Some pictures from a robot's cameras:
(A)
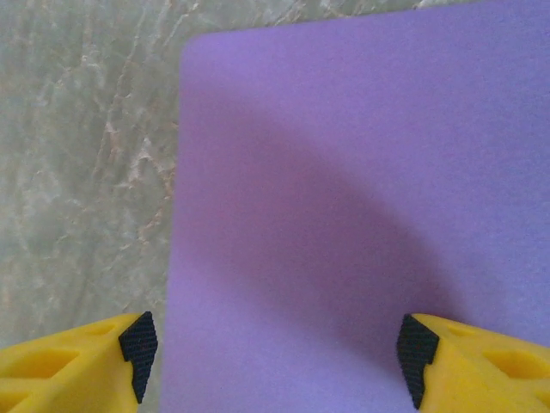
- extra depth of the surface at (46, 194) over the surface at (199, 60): 3.2 in
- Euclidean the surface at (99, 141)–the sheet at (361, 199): 5.7 in
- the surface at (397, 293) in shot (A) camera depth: 3.8 in
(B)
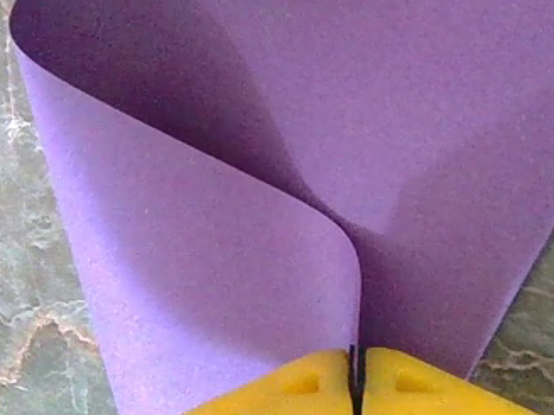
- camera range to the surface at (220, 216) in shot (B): 4.3 in
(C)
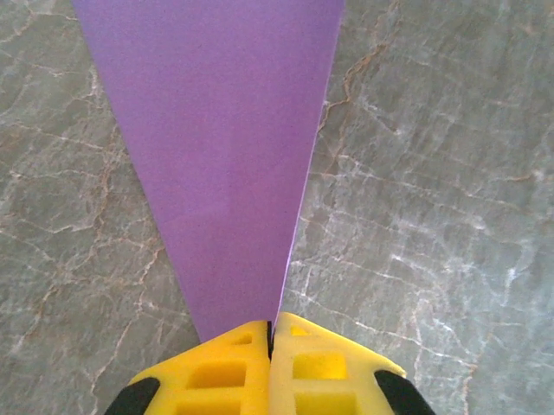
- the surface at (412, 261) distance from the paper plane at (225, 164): 3.0 in
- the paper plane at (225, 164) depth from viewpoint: 4.8 in
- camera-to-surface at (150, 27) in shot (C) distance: 5.0 in
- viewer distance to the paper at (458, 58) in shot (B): 3.3 in
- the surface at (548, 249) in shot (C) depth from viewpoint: 5.1 in
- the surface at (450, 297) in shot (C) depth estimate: 4.8 in
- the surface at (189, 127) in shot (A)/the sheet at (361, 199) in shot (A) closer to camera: the sheet at (361, 199) in shot (A)
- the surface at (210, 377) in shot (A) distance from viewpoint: 5.4 in
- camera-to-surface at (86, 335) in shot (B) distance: 5.6 in
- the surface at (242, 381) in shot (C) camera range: 2.7 in
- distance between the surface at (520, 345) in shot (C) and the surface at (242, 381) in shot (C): 4.3 in
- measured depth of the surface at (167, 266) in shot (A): 5.9 in
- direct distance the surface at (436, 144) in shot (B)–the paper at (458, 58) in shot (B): 0.5 in
